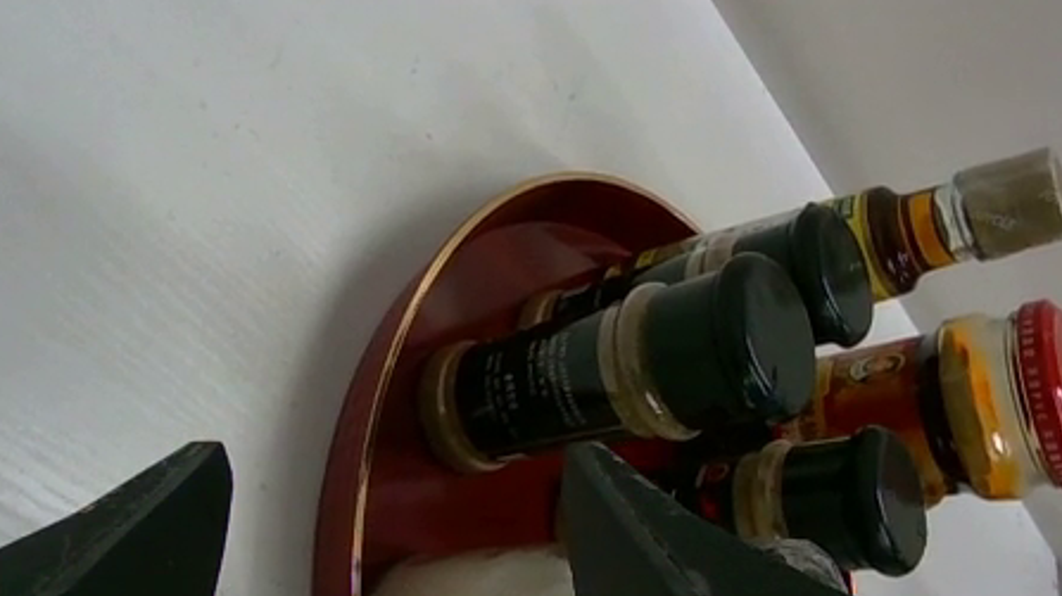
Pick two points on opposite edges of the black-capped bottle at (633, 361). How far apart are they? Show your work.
Real span ≈ 10.7 cm
Opposite edges: (422, 402), (807, 329)
Apparent span = √((807 − 422)² + (402 − 329)²) = 392 px
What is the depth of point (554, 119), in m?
0.370
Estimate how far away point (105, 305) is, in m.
0.215
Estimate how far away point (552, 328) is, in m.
0.252
